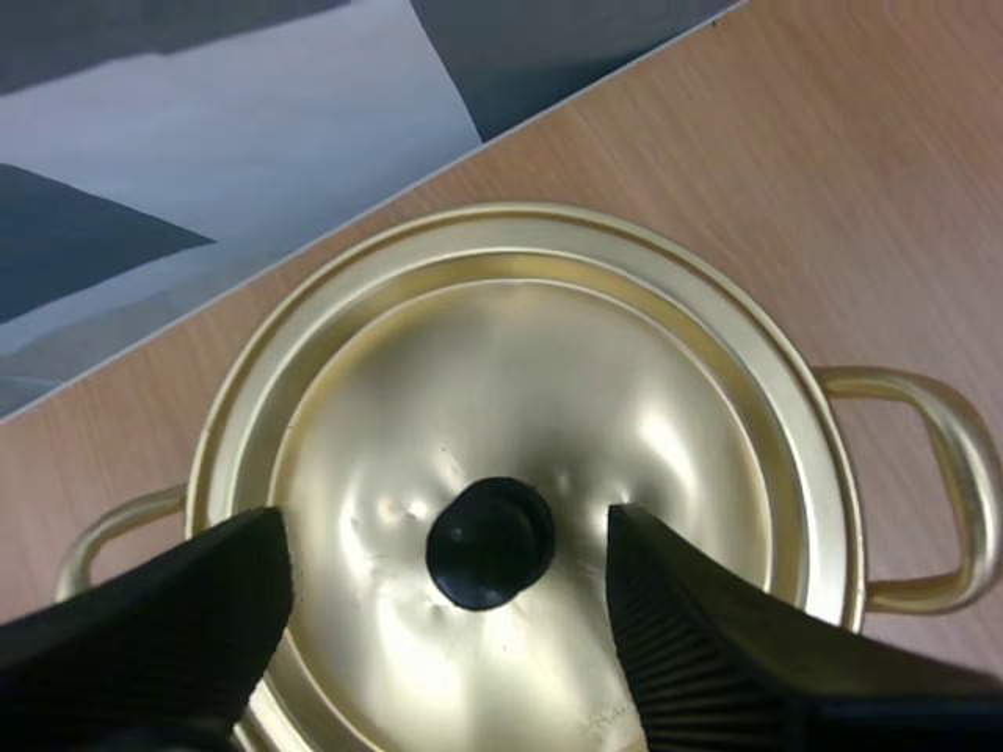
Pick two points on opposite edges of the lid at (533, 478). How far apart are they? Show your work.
Real size ≈ 17.4 cm
Endpoints: (191, 478), (847, 478)
Size in pixels = 847 - 191 = 656 px
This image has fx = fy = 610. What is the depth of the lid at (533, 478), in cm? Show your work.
Depth = focal length · real size / size in pixels = 610 · 17.4 / 656 = 16.2 cm
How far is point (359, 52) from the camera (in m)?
0.193
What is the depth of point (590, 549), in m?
0.162
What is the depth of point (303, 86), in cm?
20.0
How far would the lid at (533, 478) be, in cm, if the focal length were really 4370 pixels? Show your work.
Depth = focal length · real size / size in pixels = 4370 · 17.4 / 656 = 115.9 cm
